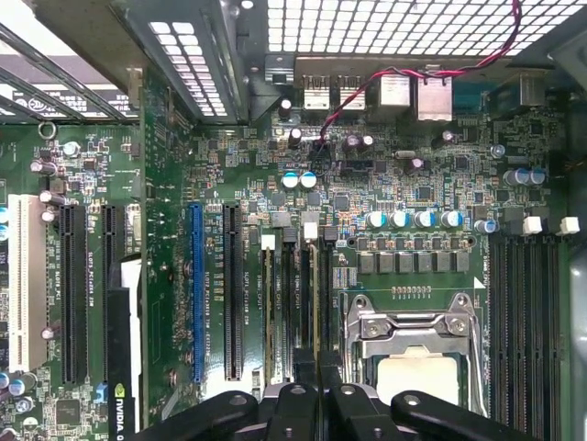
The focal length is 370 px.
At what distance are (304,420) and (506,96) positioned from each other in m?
0.185

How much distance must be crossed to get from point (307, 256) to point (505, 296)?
112 millimetres

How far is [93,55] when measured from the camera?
11.2 cm

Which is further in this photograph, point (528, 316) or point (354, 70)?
point (528, 316)

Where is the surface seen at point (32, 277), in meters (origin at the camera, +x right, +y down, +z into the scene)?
(-0.127, 0.025, 0.176)

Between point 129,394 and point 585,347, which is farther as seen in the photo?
point 585,347

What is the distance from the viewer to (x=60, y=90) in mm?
157

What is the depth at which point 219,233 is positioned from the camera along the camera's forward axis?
19.2cm

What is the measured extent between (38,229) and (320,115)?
0.505ft

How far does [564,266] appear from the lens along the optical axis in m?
0.201

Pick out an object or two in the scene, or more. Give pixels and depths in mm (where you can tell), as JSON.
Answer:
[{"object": "loose red wire", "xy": [349, 101]}, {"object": "perforated case wall", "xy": [385, 22], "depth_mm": 134}, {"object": "processor socket", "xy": [413, 344], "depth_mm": 190}]

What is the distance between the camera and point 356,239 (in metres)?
0.196

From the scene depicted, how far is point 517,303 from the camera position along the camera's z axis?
0.197 metres

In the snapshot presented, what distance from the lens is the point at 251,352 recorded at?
0.192m

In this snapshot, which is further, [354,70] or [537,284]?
[537,284]

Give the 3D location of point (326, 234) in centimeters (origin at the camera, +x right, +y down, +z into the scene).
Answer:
(1.7, 0.4, 17.9)

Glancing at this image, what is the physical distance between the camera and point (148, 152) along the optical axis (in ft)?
0.405

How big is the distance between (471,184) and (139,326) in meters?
0.178
